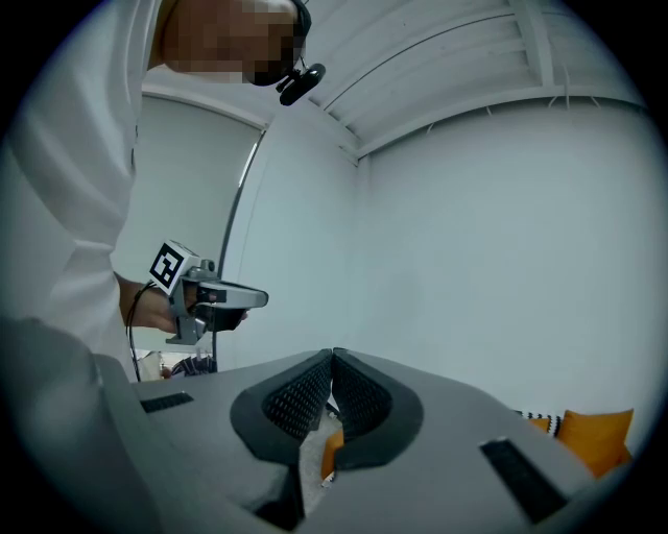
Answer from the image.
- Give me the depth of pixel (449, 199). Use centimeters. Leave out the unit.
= 94.2
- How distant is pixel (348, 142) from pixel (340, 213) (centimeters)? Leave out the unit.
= 87.9
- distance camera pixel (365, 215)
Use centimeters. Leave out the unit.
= 146.8
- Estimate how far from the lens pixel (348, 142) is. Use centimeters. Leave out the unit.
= 153.2
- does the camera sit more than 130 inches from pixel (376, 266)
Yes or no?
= No
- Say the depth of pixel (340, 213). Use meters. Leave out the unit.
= 1.561
